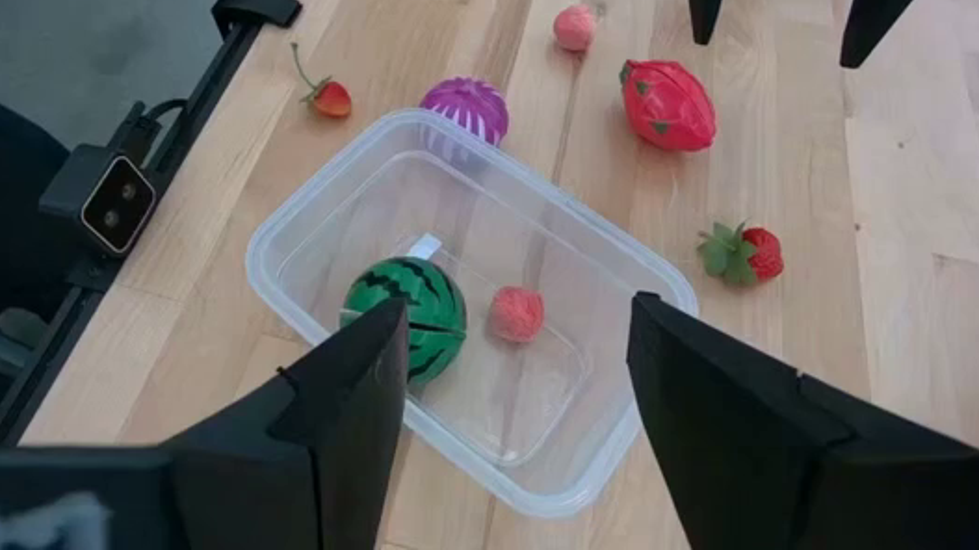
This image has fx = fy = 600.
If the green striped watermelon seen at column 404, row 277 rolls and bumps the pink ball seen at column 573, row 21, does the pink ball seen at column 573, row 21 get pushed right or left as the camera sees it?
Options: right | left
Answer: right
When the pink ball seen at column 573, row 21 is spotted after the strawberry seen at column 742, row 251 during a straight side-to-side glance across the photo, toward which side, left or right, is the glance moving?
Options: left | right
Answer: left
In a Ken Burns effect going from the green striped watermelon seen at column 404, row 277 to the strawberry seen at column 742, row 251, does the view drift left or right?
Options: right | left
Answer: right
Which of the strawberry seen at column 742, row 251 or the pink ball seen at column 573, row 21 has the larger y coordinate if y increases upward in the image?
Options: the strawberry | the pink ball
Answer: the pink ball
